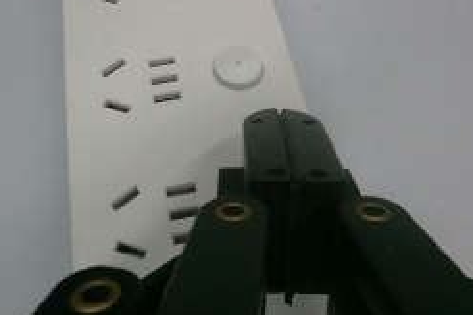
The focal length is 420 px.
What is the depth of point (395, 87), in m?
0.166
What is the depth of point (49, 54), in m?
0.161
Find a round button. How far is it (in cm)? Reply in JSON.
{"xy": [239, 66], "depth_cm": 12.3}
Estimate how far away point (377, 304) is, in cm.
6.2
